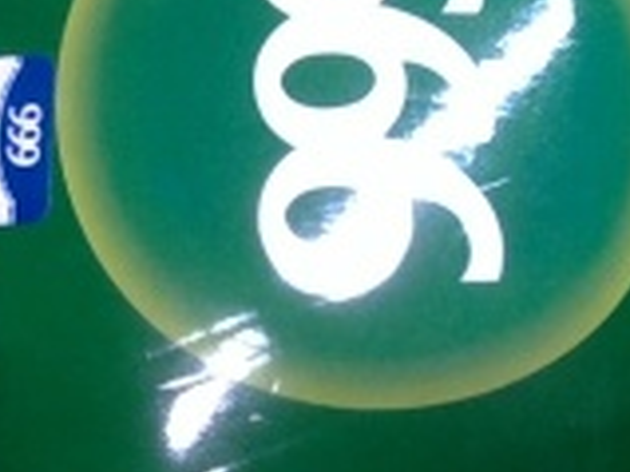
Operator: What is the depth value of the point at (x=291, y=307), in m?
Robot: 0.066
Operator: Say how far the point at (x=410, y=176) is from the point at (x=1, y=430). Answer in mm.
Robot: 37
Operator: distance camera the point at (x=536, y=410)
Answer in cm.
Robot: 6.5
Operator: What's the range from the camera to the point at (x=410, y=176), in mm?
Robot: 68
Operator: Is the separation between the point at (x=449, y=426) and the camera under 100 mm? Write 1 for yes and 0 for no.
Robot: 1
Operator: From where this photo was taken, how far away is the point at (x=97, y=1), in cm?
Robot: 7.0
